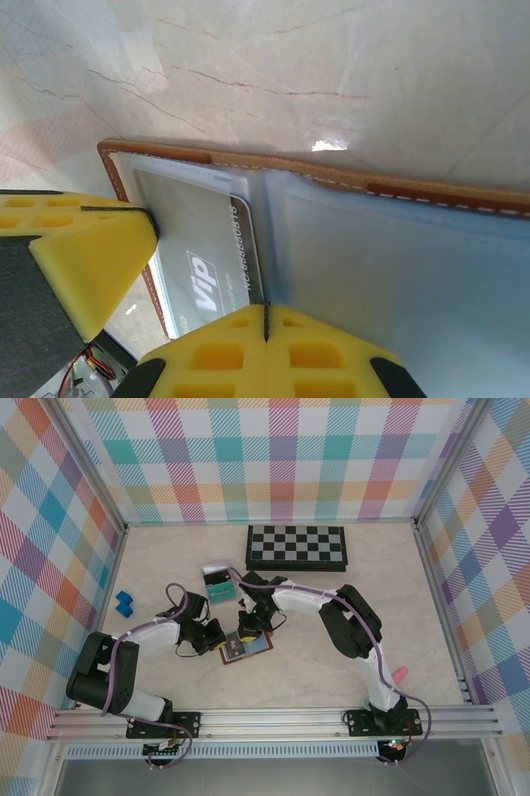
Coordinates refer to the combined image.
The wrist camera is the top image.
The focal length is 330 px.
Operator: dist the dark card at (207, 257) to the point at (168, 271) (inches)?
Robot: About 1.2 in apart.
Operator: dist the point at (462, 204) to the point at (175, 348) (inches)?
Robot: About 2.4 in apart.
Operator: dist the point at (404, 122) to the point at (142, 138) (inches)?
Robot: About 3.1 in apart.
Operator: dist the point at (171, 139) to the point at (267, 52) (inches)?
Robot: About 1.7 in apart.
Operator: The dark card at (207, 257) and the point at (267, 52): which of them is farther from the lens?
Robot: The dark card at (207, 257) is more distant.
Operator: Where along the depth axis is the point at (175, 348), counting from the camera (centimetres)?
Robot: Approximately 6.6 cm.
